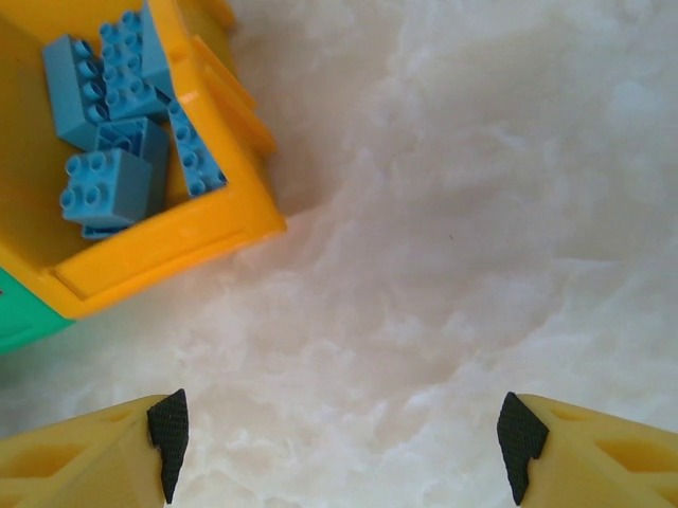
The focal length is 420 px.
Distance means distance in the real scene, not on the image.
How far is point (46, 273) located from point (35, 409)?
0.11 m

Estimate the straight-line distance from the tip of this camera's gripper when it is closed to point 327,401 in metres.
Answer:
0.10

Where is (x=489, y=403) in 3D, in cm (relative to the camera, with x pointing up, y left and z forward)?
(-5.8, -6.1, 16.7)

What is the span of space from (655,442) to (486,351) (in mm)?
103

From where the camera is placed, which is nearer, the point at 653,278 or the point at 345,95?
the point at 653,278

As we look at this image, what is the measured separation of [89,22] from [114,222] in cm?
12.9

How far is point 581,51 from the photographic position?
18.0cm

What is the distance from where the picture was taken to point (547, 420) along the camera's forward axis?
0.07 metres

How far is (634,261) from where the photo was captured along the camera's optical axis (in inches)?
6.29

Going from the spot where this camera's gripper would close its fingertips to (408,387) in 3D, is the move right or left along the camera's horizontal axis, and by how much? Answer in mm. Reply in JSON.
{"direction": "right", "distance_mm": 29}

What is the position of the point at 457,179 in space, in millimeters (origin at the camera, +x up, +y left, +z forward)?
(36, -53, 187)

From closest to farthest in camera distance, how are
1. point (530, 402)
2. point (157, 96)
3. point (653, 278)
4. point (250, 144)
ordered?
point (530, 402)
point (653, 278)
point (250, 144)
point (157, 96)

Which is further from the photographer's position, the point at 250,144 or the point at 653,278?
the point at 250,144

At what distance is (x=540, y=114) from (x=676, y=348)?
0.349 ft

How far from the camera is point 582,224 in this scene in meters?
0.17

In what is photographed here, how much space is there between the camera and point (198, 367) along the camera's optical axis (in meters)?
0.21

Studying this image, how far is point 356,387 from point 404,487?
1.74 inches

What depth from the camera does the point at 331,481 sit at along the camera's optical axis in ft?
0.59

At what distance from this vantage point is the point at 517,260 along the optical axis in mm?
173

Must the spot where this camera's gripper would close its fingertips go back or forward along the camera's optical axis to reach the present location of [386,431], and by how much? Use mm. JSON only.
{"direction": "forward", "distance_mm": 84}

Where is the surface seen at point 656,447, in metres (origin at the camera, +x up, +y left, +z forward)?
(-0.031, -0.052, 0.068)

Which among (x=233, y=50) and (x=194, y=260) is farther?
(x=233, y=50)

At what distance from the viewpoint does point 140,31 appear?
233 mm

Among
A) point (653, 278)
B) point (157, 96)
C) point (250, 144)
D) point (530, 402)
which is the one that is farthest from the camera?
point (157, 96)

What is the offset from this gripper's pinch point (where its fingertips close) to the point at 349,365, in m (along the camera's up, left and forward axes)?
(-0.013, -0.004, 0.094)

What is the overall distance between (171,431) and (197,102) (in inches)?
4.34

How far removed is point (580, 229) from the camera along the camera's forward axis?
6.60 inches
